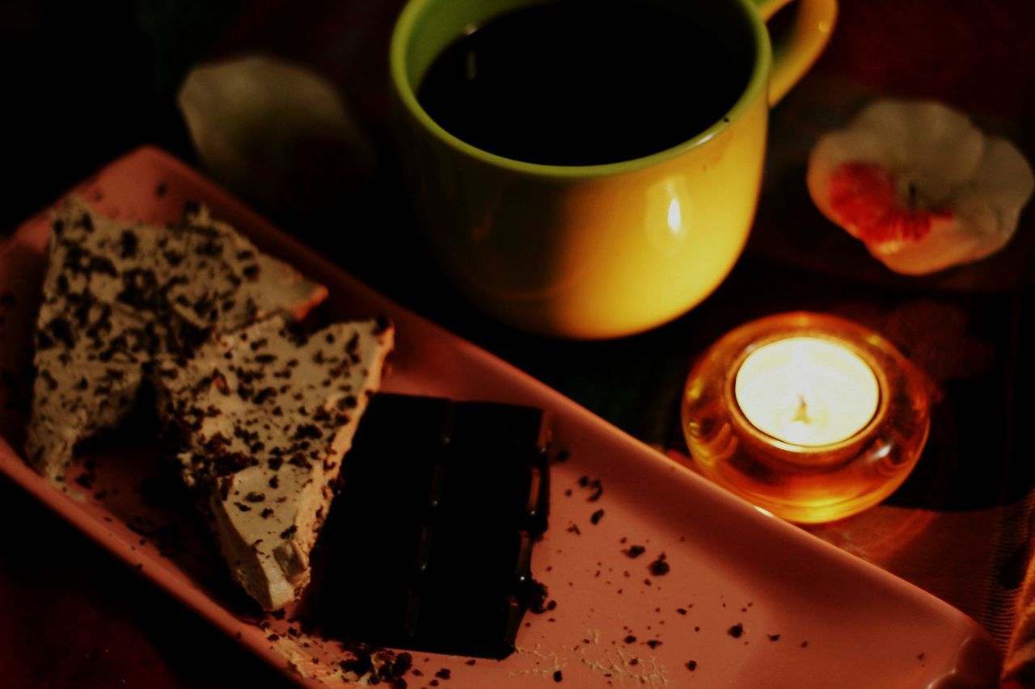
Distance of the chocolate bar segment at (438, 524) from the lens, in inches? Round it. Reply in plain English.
In this image, the depth of the chocolate bar segment at (438, 524) is roughly 14 inches.
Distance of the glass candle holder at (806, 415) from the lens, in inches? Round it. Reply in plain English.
In this image, the depth of the glass candle holder at (806, 415) is roughly 15 inches.
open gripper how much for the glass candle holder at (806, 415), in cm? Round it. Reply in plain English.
A gripper closing on the glass candle holder at (806, 415) needs an opening of about 6 centimetres.
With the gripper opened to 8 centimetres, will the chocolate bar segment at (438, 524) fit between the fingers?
Yep
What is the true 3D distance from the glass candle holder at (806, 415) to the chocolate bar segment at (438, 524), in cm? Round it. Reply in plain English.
The glass candle holder at (806, 415) and the chocolate bar segment at (438, 524) are 10 centimetres apart.
